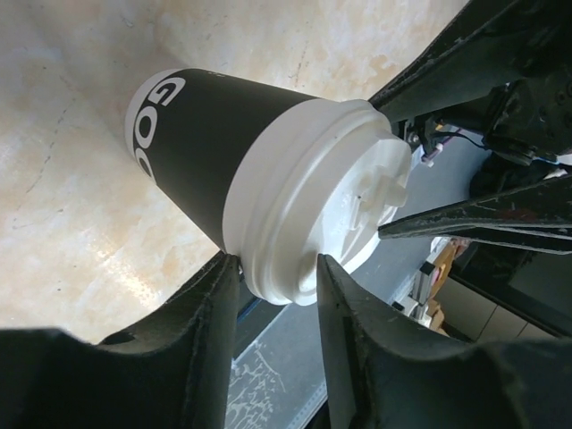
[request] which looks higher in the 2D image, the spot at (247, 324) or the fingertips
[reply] The fingertips
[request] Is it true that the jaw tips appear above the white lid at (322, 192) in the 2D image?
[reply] No
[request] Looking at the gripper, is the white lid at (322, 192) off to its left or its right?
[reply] Right
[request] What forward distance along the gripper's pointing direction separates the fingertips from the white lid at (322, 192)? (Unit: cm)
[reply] 0.6 cm
